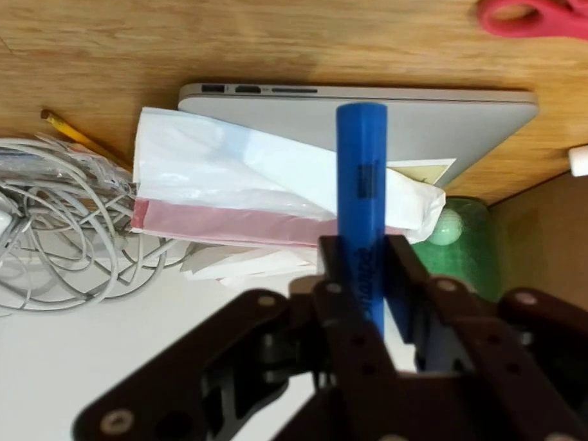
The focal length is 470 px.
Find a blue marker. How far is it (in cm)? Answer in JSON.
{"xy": [359, 116], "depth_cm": 16.0}
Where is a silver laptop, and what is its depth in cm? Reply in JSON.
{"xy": [448, 124], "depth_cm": 29.7}
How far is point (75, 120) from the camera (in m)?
0.319
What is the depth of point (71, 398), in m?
0.513
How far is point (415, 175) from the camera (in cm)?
37.6
